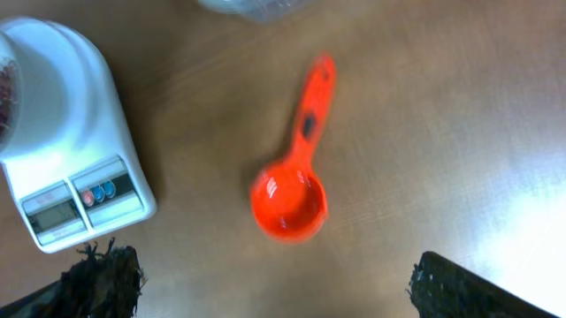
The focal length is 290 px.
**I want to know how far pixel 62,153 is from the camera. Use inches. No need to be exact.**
11in

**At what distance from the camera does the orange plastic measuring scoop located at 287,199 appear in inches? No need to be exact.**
10in

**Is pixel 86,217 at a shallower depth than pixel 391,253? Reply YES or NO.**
NO

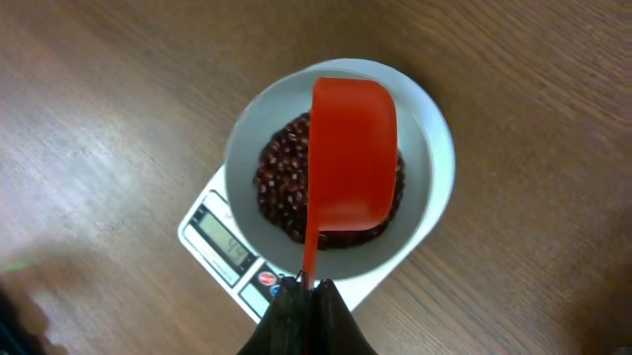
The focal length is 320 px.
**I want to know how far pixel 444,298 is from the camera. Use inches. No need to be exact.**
10in

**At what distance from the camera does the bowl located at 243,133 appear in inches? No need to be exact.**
8in

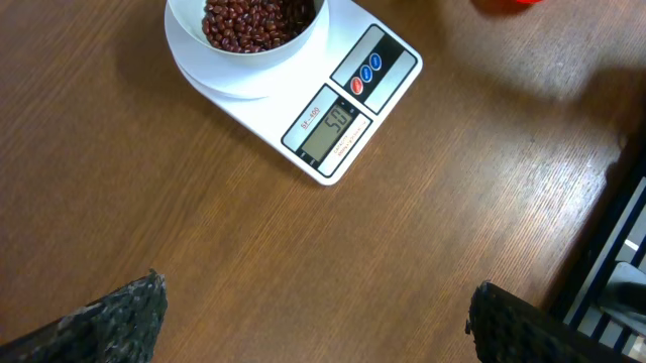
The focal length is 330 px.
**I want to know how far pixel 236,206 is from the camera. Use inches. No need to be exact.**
12in

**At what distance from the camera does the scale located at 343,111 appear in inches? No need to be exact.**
12in

